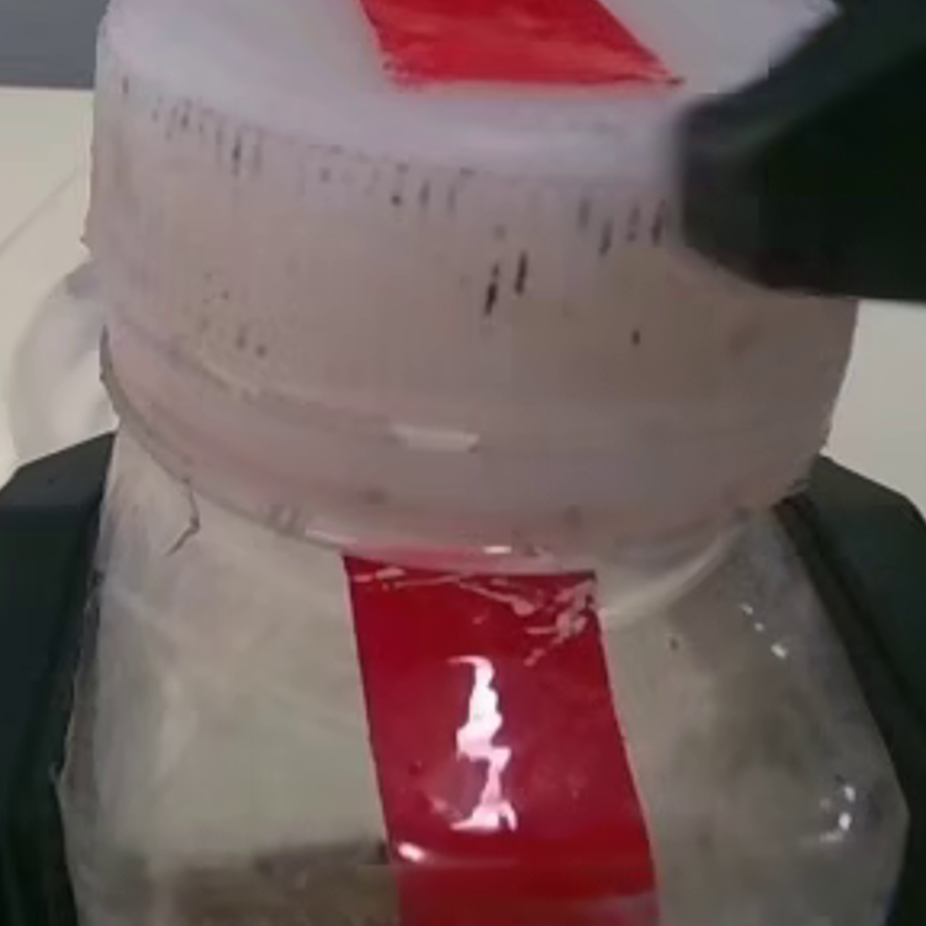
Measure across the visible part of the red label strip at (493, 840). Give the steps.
Physical size ≈ 1.1 cm
Opposite edges: (391, 851), (643, 824)
Apparent size = √((643 − 391)² + (851 − 824)²) = 253 px
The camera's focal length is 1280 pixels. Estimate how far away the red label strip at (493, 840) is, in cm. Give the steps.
Distance = focal length × physical size / apparent size = 1280 × 1.1 / 253 = 5.6 cm
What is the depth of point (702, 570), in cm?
6.7
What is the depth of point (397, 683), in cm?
6.0
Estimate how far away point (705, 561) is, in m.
0.067
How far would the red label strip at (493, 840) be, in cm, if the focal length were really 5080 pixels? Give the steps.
Distance = focal length × physical size / apparent size = 5080 × 1.1 / 253 = 22.1 cm
